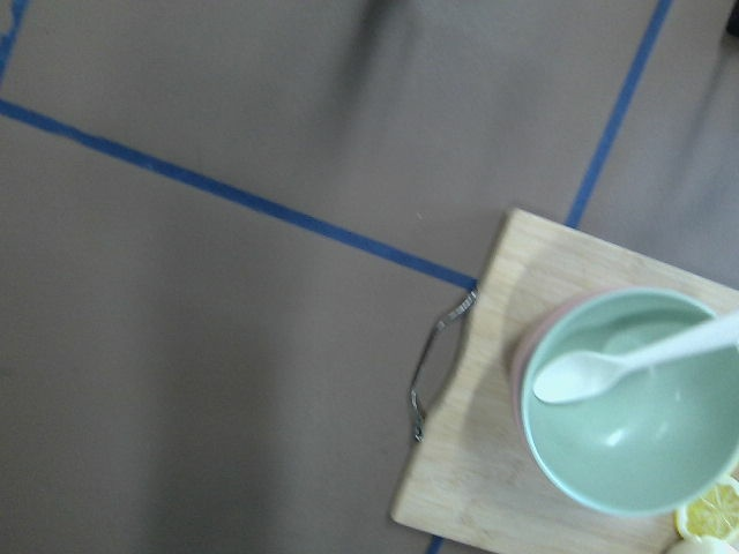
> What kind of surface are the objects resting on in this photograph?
The objects are on a flat, greyish surface marked with lines of tape.
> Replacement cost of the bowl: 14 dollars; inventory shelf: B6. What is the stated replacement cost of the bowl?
14 dollars
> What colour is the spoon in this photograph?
The spoon is white.
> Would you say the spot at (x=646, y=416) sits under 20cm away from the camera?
nope
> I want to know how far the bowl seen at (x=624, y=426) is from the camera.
approximately 37.2cm
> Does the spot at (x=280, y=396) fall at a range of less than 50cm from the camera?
yep
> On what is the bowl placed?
The bowl is placed on a wooden board.
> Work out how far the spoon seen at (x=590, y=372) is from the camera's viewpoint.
approximately 36.4cm
